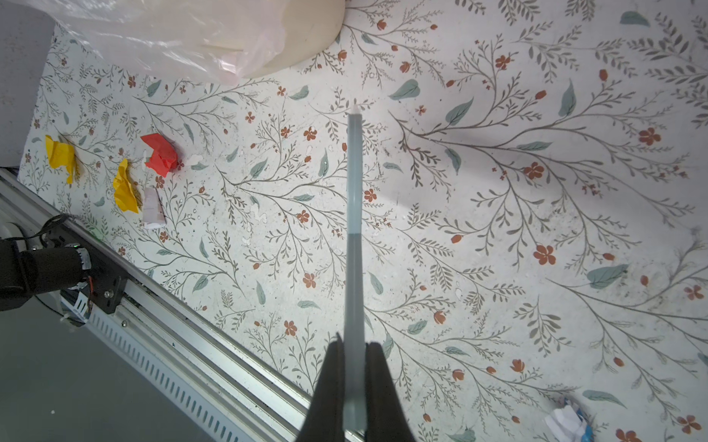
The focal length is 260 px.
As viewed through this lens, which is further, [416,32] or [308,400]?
[308,400]

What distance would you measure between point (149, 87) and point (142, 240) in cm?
22.3

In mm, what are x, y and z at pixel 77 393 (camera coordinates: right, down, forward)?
(-471, 275, 449)

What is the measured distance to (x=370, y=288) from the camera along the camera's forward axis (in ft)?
0.965

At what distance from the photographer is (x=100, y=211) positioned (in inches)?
16.90

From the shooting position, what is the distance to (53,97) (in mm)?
462

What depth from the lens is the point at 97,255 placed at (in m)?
0.418

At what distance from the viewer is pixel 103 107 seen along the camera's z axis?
424 mm

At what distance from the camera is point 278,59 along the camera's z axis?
0.919ft

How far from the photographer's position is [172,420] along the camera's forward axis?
0.386 metres

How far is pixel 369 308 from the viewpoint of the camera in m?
0.295

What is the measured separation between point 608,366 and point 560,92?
23.8 centimetres

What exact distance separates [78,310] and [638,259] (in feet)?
2.499

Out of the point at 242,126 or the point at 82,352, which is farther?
the point at 82,352

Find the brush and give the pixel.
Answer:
(354, 187)

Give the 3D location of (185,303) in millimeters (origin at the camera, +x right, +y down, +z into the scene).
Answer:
(-245, 112, 378)

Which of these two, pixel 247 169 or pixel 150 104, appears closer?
pixel 247 169

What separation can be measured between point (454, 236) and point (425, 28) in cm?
21.2
